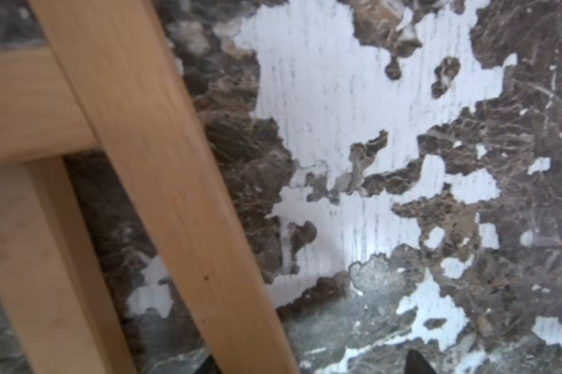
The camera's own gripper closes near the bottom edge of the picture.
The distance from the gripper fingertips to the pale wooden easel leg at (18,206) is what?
Approximately 0.090 meters
